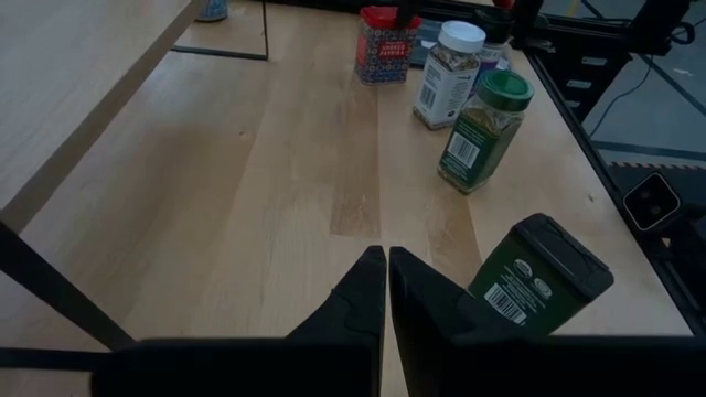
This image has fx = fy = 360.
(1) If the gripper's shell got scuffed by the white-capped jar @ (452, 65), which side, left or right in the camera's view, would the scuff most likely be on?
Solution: right
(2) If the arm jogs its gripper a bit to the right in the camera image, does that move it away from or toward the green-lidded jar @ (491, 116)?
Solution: toward
